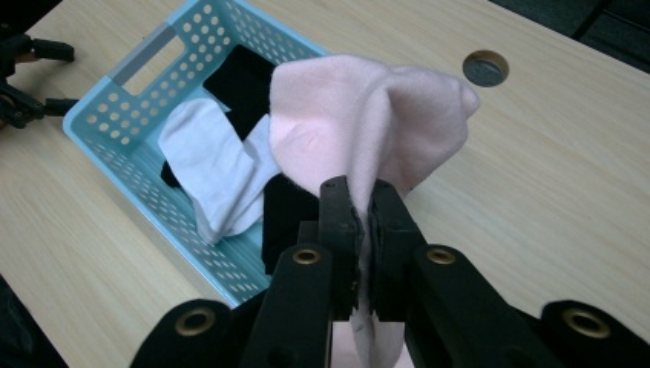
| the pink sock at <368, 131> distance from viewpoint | 10 cm. |
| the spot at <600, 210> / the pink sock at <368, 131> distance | 33 cm. |
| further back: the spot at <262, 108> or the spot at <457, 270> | The spot at <262, 108>. |
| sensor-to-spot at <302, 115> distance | 14 cm. |
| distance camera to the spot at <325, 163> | 13 cm. |
